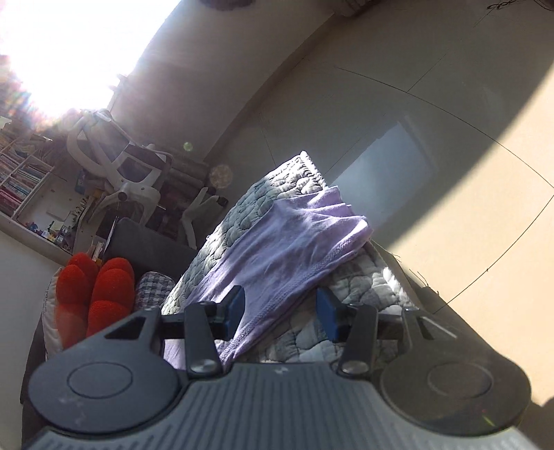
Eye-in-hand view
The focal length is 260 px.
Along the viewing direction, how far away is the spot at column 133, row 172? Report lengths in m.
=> 1.188 metres
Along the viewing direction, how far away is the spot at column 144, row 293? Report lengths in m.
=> 0.681 metres
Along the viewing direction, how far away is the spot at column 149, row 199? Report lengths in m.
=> 1.145 metres
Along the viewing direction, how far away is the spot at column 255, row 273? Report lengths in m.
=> 0.206 metres
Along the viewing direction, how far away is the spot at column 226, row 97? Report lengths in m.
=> 1.806 metres
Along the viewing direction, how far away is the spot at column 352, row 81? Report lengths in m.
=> 1.000 metres
